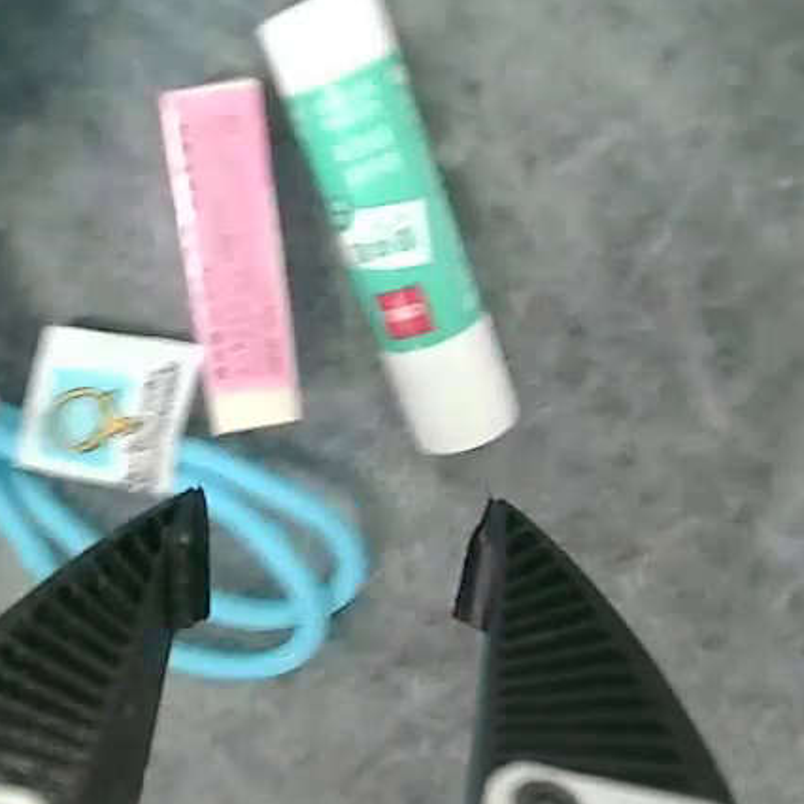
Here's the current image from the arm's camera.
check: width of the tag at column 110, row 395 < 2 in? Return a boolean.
true
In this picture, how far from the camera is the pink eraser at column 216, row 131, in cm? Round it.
14 cm
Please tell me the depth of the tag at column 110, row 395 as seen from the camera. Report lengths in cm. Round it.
15 cm
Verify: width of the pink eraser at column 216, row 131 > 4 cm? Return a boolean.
false
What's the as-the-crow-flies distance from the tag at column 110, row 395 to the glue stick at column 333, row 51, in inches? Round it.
3 in
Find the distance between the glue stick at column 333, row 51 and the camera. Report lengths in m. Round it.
0.13 m
